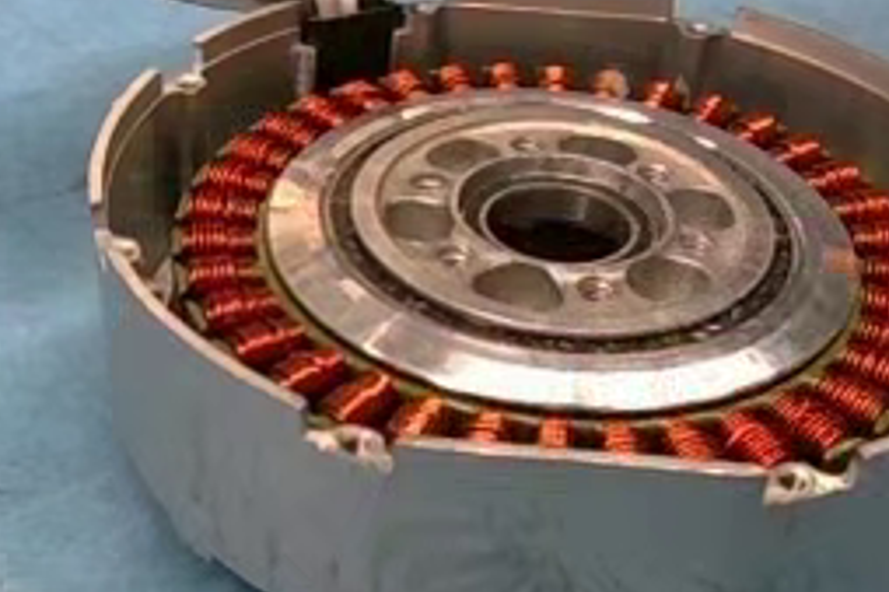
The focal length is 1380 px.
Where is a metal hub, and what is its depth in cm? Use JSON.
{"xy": [705, 306], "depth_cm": 13.2}
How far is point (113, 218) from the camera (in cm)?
13.9
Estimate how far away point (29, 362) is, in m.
0.166
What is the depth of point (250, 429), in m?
0.115
